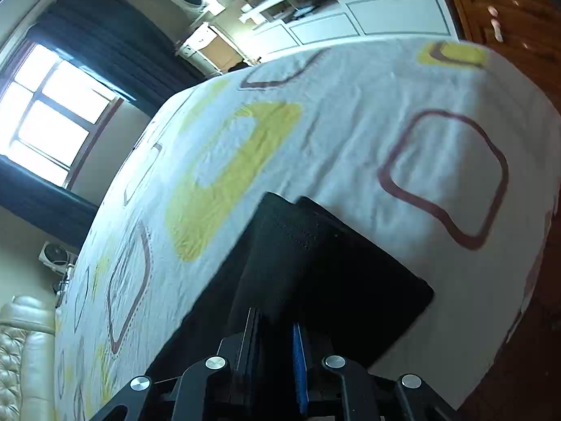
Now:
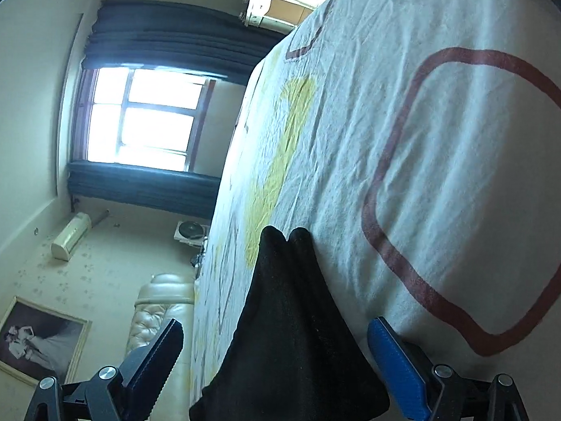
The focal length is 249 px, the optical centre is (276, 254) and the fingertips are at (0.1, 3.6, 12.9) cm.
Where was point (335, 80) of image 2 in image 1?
[331, 107]
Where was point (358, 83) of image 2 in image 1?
[361, 112]
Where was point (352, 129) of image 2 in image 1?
[358, 137]
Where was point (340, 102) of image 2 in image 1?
[339, 121]
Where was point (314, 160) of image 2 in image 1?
[311, 155]
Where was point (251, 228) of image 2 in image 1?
[188, 223]
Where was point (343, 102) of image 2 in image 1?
[344, 121]
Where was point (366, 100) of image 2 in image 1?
[371, 123]
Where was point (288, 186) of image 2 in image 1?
[269, 175]
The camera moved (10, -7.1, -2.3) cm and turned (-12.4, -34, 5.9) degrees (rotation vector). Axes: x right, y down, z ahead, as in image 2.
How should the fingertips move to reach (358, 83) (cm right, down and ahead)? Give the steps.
Same point in image 1: (361, 112)
Lens distortion: large, but it mostly cancels out here
Corrected for the turn = (361, 112) rotated by (12.4, 34, -5.9) degrees = (630, -131)
Shift in x = 630 - 358 = 272 px
Pixels from centre = 630 - 276 = 354 px
Depth = (focal length * move right - pixels from centre * move ahead) / shift = (249 * 10 - 354 * (-2.3)) / 272 = (2490 - (-814.2)) / 272 = 3304.2 / 272 = 12.1 cm
Right of the camera ~ 5.1 cm
Down from the camera ~ -10.6 cm
Offset = (right, down, depth) - fingertips = (5.1, -10.6, 12.1) - (0.1, 3.6, 12.9) = (5.0, -14.2, -0.8) cm
Would closing now pinch that exact spot? no
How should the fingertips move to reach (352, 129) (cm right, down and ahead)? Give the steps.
Same point in image 1: (358, 137)
Lens distortion: large, but it mostly cancels out here
Corrected for the turn = (358, 137) rotated by (12.4, 34, -5.9) degrees = (617, -68)
Shift in x = 617 - 352 = 265 px
Pixels from centre = 617 - 276 = 341 px
Depth = (focal length * move right - pixels from centre * move ahead) / shift = (249 * 10 - 341 * (-2.3)) / 265 = (2490 - (-784.3)) / 265 = 3274.3 / 265 = 12.4 cm
Right of the camera ~ 4.3 cm
Down from the camera ~ -7.1 cm
Offset = (right, down, depth) - fingertips = (4.3, -7.1, 12.4) - (0.1, 3.6, 12.9) = (4.2, -10.7, -0.5) cm
Would closing now pinch that exact spot? no
